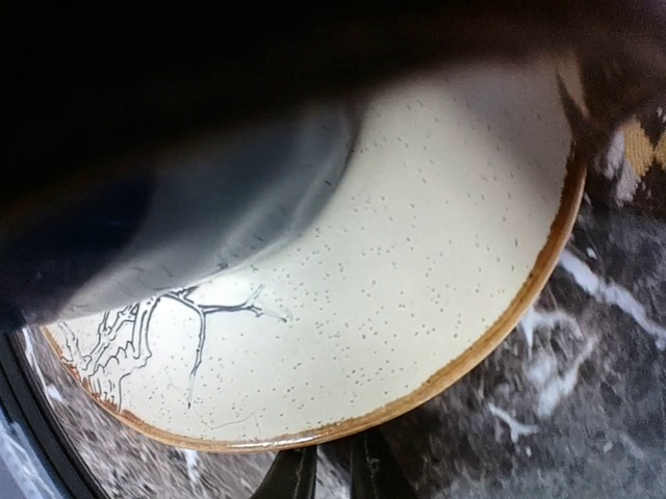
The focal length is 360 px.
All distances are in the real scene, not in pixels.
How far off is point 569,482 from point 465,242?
91 millimetres

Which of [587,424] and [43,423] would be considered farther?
[43,423]

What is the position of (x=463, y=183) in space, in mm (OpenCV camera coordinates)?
(32, -15, 76)

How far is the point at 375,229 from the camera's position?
0.082 m

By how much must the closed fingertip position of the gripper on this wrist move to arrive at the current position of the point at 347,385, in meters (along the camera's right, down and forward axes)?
(0.004, 0.000, -0.006)

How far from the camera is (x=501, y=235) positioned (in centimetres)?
7.3

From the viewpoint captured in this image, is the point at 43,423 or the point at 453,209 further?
the point at 43,423

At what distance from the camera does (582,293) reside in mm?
73

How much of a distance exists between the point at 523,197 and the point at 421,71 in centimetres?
3.8

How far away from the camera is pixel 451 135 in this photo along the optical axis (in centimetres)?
7.6

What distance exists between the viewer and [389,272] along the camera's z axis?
81 mm

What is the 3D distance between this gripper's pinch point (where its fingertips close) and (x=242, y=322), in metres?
0.025

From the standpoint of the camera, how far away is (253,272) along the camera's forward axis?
0.290 feet

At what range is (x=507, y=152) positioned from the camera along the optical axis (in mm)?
73

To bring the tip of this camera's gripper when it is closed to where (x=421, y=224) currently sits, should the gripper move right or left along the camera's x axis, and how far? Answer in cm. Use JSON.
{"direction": "right", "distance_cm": 2.2}

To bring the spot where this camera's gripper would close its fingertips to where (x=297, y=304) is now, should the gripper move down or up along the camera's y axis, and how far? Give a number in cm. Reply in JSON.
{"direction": "up", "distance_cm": 1.7}

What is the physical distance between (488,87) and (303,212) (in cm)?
5.4

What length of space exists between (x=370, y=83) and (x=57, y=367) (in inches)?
6.93

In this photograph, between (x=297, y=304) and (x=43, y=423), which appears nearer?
(x=297, y=304)

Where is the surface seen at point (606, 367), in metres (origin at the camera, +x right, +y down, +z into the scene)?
(0.078, 0.032, 0.073)

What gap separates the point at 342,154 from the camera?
0.272 feet

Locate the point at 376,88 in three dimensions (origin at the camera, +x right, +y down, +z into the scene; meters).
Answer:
(0.013, -0.039, 0.079)

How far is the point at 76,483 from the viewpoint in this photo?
5.94 inches

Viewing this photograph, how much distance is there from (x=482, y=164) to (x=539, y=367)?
0.054 metres
